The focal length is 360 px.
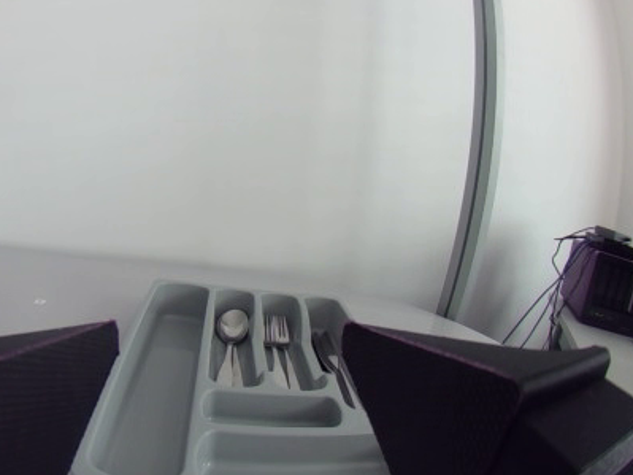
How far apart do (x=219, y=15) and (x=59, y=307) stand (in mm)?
676

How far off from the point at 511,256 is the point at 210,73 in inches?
40.78

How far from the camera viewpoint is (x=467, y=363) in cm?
5.8

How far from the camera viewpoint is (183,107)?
0.694 meters

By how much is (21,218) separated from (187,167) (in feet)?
1.380

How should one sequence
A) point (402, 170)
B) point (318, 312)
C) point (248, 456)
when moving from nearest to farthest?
point (248, 456) < point (318, 312) < point (402, 170)

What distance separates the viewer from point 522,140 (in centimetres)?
100.0

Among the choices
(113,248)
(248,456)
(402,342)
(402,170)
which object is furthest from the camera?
(402,170)

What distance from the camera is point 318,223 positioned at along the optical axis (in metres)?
0.845

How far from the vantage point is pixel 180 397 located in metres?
0.330

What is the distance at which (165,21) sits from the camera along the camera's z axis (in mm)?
637

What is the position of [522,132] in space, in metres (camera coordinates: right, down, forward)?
(0.682, -0.323, 0.994)

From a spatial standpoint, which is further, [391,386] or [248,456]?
[248,456]

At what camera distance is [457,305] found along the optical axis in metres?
0.716

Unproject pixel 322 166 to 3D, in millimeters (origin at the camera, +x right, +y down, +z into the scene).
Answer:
(17, -162, 818)

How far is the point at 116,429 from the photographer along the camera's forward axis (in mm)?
253

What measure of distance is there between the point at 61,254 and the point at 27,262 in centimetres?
9.1

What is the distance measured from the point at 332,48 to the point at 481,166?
422 millimetres

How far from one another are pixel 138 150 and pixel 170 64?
20.2cm

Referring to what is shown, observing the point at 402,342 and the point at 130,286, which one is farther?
the point at 130,286

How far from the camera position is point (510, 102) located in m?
0.956

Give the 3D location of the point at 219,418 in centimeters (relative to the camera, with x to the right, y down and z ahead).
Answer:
(-8.3, 16.9, 29.7)

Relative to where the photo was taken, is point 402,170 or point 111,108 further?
point 402,170
